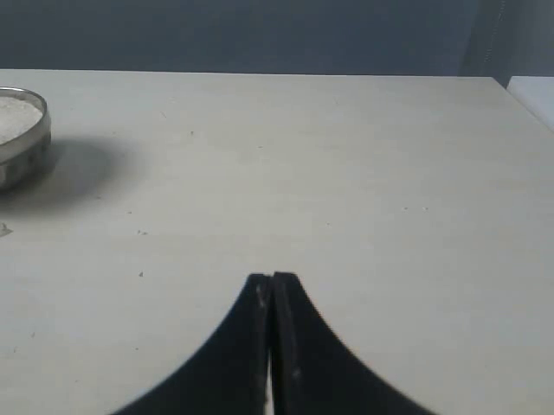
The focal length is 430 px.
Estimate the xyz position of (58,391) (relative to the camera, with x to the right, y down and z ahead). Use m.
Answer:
(-0.131, 0.122, 0.260)

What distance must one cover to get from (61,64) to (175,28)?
232 millimetres

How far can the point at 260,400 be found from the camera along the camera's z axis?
6.3cm

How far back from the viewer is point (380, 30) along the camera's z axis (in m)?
0.86

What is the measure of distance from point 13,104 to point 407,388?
1.421 ft

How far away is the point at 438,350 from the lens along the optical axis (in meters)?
0.29

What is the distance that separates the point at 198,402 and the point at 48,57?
0.92 metres

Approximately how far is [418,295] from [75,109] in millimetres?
453

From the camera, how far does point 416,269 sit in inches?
13.55

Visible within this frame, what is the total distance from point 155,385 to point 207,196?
0.604 feet

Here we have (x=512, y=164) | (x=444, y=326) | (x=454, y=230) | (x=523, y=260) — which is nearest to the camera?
(x=444, y=326)

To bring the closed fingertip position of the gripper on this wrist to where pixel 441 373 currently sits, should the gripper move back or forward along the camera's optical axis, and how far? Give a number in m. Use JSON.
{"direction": "forward", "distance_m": 0.156}

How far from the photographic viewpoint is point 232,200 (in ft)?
1.33

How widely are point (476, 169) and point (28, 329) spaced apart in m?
0.43

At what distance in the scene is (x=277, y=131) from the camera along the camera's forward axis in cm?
50.8

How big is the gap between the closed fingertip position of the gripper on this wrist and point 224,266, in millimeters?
225

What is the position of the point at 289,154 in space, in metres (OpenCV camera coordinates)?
(0.016, -0.039, 0.471)

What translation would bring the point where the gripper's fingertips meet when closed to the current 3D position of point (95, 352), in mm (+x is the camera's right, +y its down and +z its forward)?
(-116, 74, 160)

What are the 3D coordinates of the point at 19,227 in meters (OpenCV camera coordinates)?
(-0.219, 0.032, 0.369)

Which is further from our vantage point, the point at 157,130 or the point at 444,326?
the point at 157,130

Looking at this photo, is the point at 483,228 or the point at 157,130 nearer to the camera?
the point at 483,228

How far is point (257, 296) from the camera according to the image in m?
0.10

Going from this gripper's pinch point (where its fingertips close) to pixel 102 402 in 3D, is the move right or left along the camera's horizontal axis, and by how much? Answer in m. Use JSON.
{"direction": "left", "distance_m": 0.102}

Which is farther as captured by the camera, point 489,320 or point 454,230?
point 454,230

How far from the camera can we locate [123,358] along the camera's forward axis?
277mm

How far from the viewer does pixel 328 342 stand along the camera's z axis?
0.266ft

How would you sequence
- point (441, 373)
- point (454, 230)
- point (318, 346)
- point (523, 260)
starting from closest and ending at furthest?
point (318, 346), point (441, 373), point (523, 260), point (454, 230)
